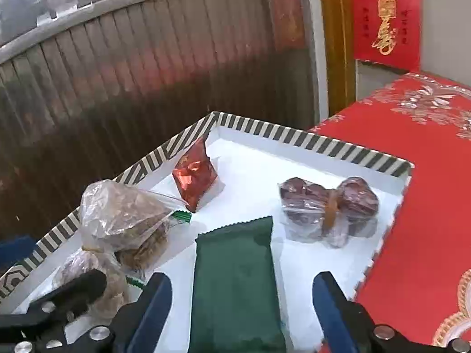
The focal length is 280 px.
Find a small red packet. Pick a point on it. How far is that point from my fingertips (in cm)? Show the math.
Where the fingertips would meet: at (242, 281), depth ≈ 12.9 cm
Small red packet: at (195, 175), depth ≈ 24.3 cm
Ahead = object depth − fingertip depth = 24.3 − 12.9 = 11.4 cm
Right of the fingertips ≈ -4.1 cm
Down from the fingertips ≈ -6.2 cm
Distance = √(ahead² + right² + down²) = √(11.4² + (-4.1)² + (-6.2)²) = 13.6 cm
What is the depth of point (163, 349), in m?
0.16
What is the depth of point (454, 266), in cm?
15.8
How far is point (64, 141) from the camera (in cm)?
33.5
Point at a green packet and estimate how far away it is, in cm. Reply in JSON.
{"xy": [237, 293], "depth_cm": 14.8}
